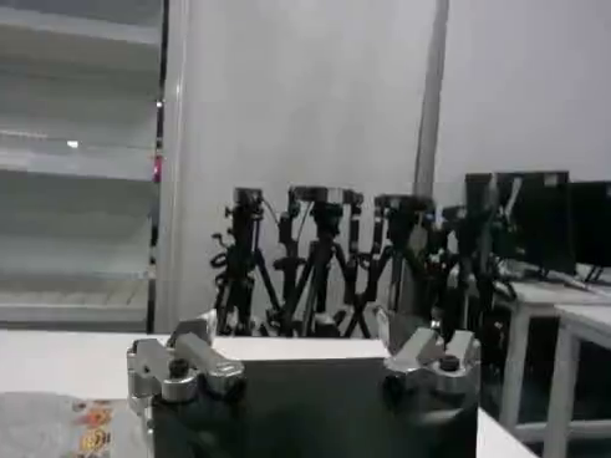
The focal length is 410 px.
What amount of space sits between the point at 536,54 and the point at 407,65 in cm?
64.3

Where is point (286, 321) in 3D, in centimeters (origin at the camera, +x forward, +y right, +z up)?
(125.3, -5.8, -28.3)

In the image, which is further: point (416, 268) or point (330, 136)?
point (330, 136)

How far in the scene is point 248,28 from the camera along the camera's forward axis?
1.646 m

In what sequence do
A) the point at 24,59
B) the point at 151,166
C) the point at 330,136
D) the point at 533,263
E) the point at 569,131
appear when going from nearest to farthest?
1. the point at 151,166
2. the point at 24,59
3. the point at 533,263
4. the point at 330,136
5. the point at 569,131

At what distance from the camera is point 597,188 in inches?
61.27

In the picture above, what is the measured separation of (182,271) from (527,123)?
1706mm

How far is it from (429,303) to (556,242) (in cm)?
48.4

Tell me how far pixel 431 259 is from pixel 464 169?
72.1 centimetres

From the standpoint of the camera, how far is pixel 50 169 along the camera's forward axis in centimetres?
98.6

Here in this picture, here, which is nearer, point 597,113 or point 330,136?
point 330,136

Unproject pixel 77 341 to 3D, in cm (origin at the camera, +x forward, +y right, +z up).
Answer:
(62.6, -35.8, -17.6)

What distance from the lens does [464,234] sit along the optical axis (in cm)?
146.5

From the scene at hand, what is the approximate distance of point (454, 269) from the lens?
4.762 feet

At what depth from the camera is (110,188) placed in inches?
53.32

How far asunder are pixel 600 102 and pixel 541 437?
158.1cm

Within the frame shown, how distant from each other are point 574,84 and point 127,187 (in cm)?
205.7

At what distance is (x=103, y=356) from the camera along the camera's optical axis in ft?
1.912

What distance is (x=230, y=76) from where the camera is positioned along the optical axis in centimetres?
163.6

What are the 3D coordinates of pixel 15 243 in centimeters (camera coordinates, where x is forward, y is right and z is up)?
(128.9, -94.0, -4.6)

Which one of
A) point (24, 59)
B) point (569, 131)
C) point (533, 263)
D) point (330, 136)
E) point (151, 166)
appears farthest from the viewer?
point (569, 131)

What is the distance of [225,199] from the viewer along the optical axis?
1.651 meters
